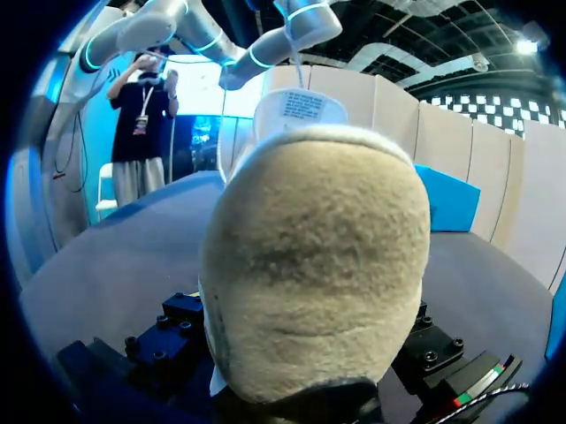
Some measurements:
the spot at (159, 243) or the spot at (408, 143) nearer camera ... The spot at (159, 243)
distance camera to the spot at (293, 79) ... 155.2 cm
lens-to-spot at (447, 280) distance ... 18.0 cm
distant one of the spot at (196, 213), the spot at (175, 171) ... The spot at (175, 171)
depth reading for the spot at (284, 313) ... 4.2 cm
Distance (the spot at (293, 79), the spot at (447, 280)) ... 206.9 cm
